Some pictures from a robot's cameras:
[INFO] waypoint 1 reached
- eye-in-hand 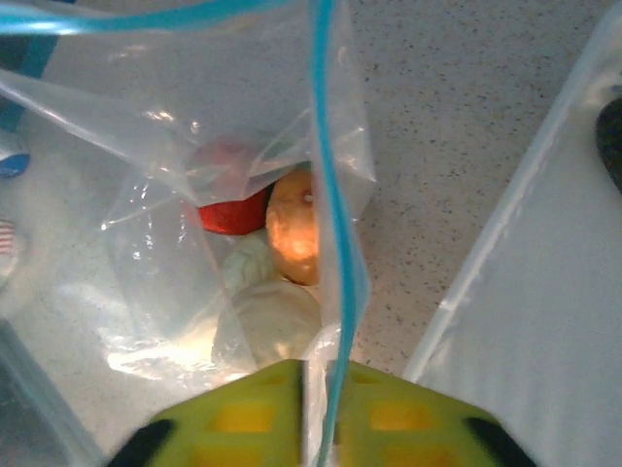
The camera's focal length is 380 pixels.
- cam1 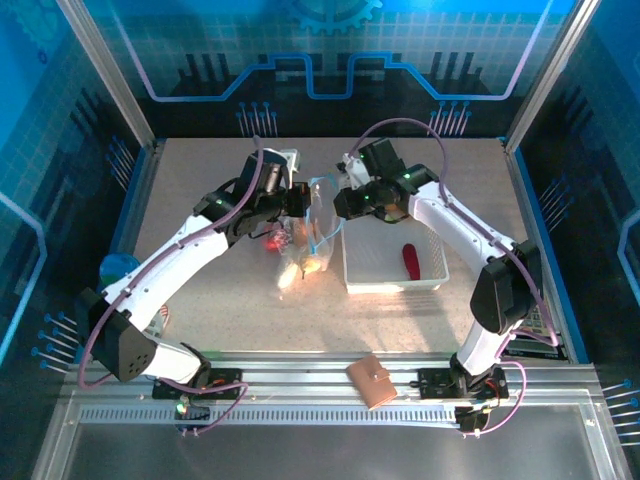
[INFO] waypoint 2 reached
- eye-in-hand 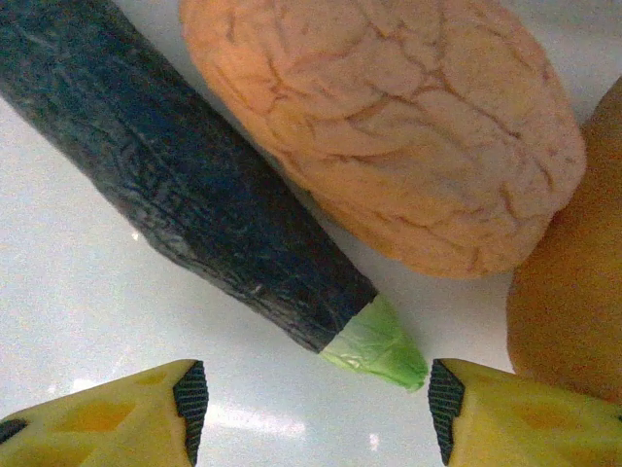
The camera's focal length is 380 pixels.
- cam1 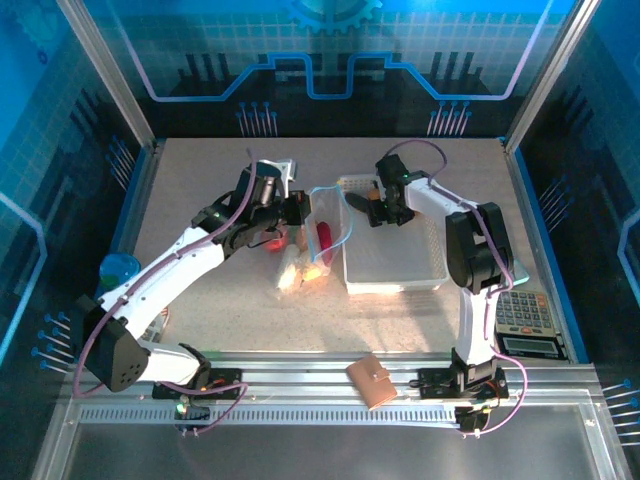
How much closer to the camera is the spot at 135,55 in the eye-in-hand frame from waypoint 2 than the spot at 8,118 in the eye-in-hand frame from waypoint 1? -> 435 millimeters
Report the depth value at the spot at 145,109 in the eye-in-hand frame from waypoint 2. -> 75 millimeters
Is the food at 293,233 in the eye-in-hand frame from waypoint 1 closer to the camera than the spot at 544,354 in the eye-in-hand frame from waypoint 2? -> Nope
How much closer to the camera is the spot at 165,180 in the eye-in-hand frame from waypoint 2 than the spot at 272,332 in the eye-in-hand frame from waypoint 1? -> 143 millimeters
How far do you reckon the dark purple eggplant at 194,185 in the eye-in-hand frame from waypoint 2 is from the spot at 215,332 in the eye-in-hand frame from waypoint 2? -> 55 millimeters
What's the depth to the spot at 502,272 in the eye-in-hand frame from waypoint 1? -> 247 millimeters
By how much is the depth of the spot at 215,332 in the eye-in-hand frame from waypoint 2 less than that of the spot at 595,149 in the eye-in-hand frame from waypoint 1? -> 118 millimeters
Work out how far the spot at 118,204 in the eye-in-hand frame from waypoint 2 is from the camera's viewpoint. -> 81 millimeters
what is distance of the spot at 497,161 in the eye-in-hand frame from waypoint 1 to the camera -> 257 millimeters
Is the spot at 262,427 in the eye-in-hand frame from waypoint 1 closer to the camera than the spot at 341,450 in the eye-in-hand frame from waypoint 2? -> Yep
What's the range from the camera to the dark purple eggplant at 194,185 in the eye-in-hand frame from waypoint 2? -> 78 millimeters
